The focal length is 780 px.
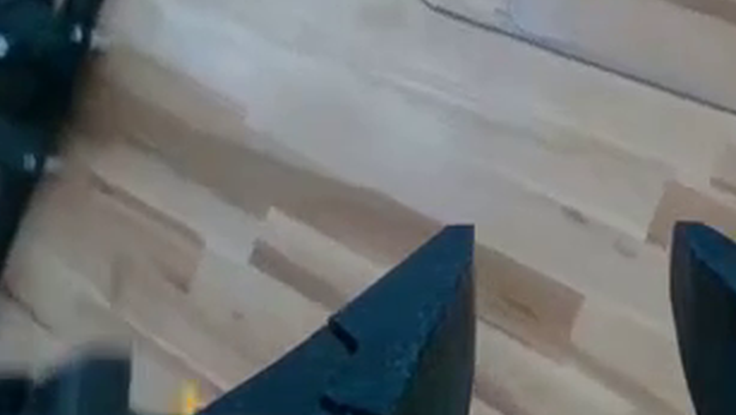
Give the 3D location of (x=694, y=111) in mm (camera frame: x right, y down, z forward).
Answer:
(186, -54, 417)

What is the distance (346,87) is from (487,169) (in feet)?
0.392

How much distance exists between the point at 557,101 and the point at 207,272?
28.8cm

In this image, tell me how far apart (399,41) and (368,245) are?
137mm

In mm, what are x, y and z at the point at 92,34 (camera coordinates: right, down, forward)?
(-213, -138, 647)

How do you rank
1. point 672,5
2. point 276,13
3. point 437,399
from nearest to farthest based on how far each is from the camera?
point 437,399, point 672,5, point 276,13

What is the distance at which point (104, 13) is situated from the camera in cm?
65.5

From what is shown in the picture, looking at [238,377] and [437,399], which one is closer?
[437,399]

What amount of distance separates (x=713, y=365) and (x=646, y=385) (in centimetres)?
37.8

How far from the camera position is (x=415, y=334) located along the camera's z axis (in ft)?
0.243

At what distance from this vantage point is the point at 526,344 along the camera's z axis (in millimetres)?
472

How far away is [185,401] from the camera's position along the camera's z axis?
0.607 meters

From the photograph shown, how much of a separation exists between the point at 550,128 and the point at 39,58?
0.410m

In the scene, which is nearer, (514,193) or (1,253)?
(514,193)

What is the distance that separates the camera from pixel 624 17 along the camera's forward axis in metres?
0.438

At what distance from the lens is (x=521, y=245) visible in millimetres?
473

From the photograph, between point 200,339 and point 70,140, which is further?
point 70,140

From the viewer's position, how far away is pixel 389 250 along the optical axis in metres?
0.520

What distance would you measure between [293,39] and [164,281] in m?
0.206

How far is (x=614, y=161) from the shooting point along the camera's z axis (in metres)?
0.442

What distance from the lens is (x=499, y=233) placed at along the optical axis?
0.481 metres

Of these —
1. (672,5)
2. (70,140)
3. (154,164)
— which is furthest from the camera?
(70,140)

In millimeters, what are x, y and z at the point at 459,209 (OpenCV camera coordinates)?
(59, 1, 495)
